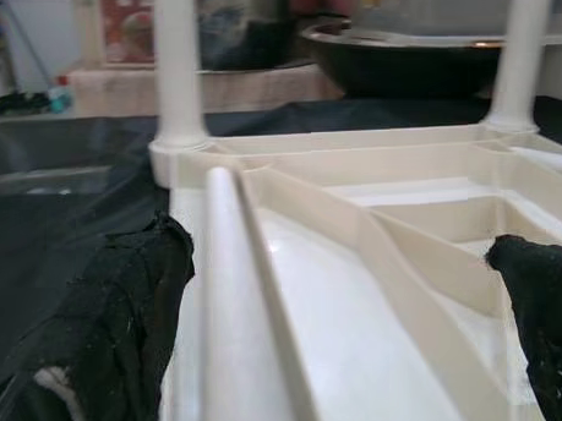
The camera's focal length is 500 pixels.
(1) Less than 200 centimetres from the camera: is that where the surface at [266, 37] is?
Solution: Yes.
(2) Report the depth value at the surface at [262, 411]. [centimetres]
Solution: 17.7 centimetres.
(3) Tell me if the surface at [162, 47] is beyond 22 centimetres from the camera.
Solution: Yes.
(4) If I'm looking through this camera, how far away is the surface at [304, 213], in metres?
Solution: 0.358 metres.
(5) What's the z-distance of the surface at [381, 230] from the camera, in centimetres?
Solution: 30.3 centimetres.
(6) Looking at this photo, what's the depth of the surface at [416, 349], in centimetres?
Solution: 23.9 centimetres.
